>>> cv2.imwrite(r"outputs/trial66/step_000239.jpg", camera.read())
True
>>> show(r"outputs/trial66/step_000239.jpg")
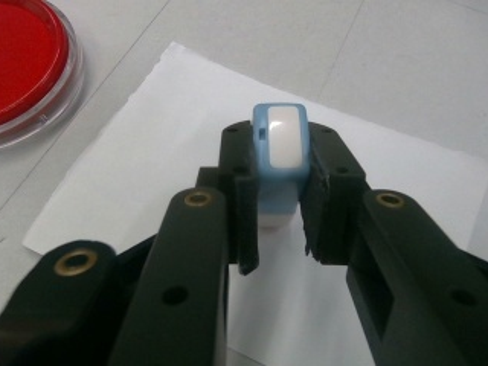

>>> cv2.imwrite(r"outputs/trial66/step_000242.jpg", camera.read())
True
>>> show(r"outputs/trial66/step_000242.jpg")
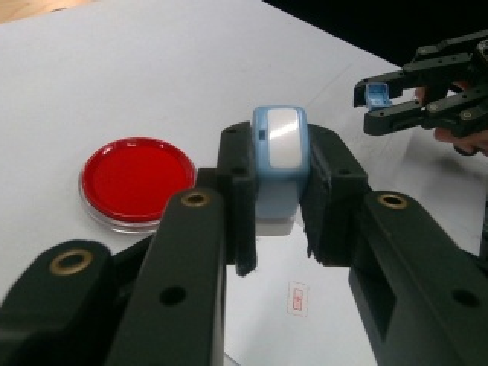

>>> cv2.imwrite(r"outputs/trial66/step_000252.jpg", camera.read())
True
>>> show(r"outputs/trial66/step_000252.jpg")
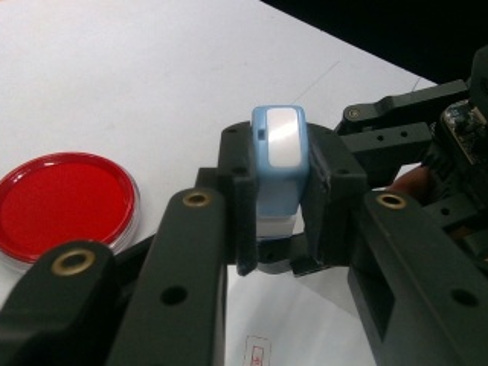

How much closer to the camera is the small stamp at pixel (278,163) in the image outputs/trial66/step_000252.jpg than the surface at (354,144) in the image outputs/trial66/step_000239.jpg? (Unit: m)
0.043
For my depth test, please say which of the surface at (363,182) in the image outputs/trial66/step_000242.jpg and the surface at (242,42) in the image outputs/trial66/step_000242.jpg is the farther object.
surface at (242,42) in the image outputs/trial66/step_000242.jpg
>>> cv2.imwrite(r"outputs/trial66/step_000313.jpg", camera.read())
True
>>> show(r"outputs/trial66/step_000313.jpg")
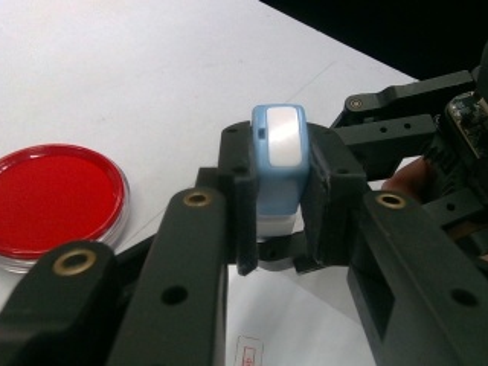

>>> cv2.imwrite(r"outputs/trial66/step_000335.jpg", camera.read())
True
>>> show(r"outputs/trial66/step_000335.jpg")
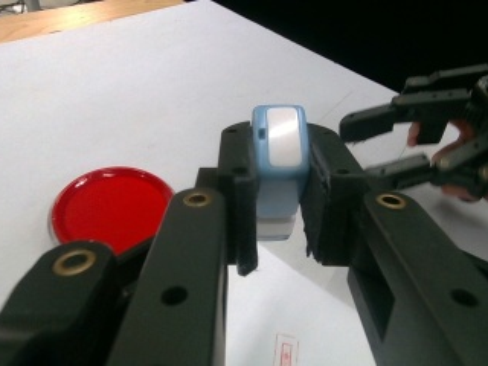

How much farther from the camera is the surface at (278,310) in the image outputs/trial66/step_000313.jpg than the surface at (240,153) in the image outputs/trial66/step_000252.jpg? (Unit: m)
0.086
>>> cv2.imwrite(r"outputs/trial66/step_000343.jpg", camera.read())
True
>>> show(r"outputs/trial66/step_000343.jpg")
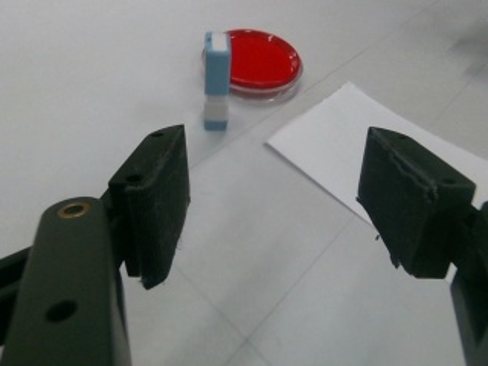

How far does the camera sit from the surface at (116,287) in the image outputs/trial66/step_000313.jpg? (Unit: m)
0.065
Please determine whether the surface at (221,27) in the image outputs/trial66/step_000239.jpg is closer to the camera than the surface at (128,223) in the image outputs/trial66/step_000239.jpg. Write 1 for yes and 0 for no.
0
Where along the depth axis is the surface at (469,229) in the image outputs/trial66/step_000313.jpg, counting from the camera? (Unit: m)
0.122
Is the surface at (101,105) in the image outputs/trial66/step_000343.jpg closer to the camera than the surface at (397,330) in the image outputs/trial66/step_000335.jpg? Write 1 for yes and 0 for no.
0
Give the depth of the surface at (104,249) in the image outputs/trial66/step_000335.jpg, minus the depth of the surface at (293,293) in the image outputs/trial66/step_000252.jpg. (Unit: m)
-0.130
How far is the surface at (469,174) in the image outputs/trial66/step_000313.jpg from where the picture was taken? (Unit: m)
0.125
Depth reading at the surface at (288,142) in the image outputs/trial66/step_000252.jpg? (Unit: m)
0.100
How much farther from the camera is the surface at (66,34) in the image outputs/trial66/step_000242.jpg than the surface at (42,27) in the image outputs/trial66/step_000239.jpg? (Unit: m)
0.205
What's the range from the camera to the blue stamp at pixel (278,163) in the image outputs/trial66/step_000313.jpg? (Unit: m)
0.097
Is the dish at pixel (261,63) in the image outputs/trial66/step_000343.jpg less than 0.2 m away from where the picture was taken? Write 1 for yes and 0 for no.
0
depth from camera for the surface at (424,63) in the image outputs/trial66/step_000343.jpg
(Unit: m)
0.309
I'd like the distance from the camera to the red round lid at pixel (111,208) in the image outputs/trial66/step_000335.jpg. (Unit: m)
0.215
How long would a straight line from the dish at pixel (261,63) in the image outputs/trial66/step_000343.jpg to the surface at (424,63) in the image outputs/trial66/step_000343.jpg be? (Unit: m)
0.169
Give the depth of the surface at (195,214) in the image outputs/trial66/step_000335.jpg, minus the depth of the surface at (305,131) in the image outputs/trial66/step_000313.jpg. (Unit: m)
-0.029
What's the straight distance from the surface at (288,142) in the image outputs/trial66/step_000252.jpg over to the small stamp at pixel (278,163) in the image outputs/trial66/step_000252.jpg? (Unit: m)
0.008
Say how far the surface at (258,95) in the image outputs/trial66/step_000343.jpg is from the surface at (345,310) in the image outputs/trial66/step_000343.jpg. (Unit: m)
0.156
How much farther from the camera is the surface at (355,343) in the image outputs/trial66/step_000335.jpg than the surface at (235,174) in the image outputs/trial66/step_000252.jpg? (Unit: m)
0.113
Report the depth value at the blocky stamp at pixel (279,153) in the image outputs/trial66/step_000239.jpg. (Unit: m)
0.098
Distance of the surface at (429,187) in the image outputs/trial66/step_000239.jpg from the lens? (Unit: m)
0.134
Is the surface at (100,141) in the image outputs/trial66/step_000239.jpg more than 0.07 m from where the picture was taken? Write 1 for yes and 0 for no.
1
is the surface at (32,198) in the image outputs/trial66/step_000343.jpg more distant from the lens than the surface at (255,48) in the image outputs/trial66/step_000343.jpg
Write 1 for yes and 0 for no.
0
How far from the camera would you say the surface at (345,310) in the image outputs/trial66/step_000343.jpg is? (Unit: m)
0.161
